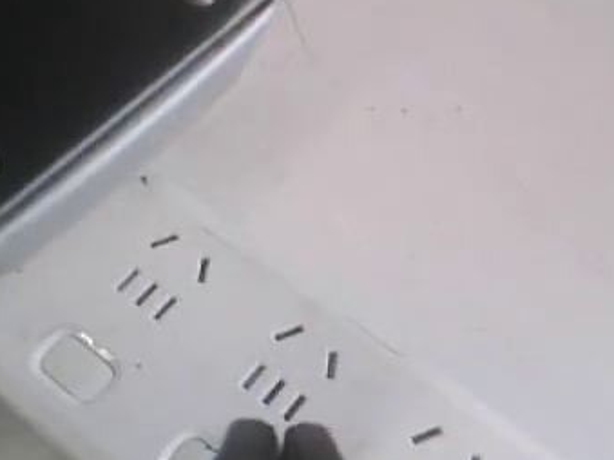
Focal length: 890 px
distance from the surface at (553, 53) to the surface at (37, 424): 19.8 cm
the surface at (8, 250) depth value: 14.1 cm
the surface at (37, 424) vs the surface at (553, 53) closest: The surface at (37, 424)
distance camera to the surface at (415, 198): 27.1 cm
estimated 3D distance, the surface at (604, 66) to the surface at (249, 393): 16.5 cm
